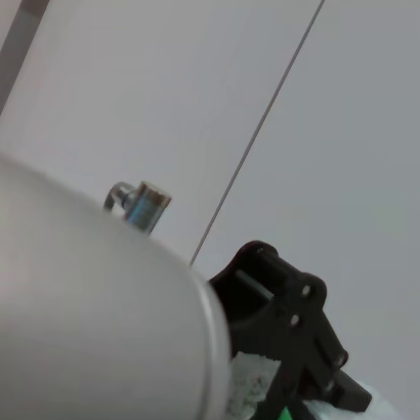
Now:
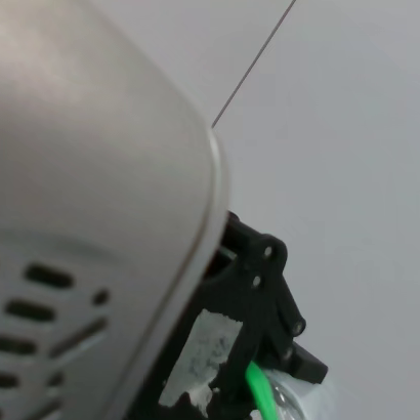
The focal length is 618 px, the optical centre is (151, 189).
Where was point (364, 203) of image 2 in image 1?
out of view
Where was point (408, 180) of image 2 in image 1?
out of view
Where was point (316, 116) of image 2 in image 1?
[419, 12]
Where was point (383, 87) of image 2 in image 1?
out of view
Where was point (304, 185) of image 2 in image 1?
[413, 92]
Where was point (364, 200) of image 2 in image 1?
out of view
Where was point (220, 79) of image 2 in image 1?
out of view
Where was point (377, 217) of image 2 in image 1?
out of view
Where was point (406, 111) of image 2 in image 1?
out of view
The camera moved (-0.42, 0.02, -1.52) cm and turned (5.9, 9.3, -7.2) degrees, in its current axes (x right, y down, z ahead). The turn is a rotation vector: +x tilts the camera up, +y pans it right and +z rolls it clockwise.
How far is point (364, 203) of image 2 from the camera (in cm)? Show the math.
Match in image 1: out of view, so can't triangulate
Depth ≈ 45.4 cm
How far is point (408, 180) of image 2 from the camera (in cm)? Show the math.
Match in image 1: out of view, so can't triangulate
Depth ≈ 44.1 cm
